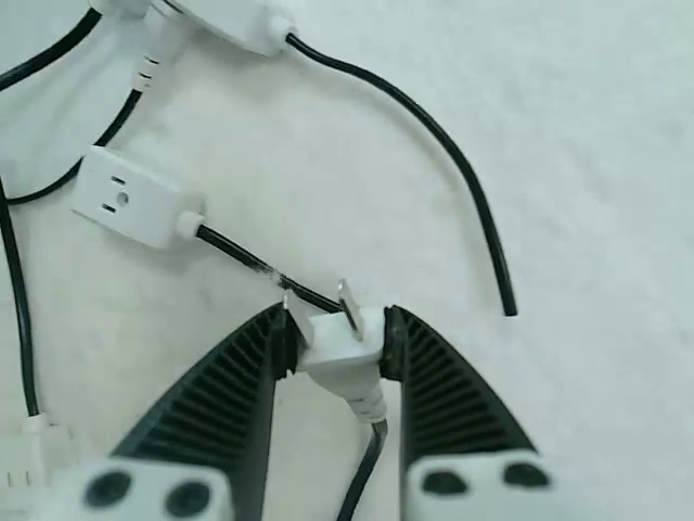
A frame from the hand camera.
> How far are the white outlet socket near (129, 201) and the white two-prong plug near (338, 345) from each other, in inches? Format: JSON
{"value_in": 4.9}
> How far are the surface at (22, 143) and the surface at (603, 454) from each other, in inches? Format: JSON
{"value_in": 11.5}
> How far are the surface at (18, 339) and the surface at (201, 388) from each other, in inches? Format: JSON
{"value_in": 7.9}
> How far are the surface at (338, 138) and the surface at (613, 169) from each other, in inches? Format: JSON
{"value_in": 3.9}
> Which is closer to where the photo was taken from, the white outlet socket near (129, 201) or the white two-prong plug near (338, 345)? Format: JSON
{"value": "white two-prong plug"}
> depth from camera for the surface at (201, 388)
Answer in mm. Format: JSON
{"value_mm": 97}
